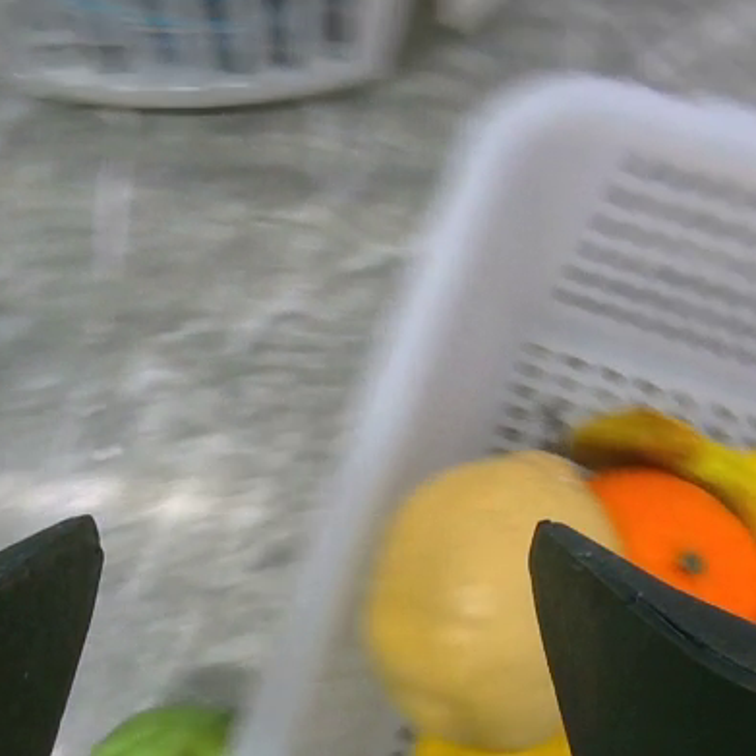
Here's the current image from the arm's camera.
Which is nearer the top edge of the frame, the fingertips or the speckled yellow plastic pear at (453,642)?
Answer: The fingertips
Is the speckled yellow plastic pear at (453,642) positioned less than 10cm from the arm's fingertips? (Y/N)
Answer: Y
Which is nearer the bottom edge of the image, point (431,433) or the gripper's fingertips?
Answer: The gripper's fingertips
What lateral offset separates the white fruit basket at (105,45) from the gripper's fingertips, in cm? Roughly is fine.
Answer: Left 9cm
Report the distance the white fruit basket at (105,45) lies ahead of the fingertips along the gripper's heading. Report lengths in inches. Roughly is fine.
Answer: Roughly 9in
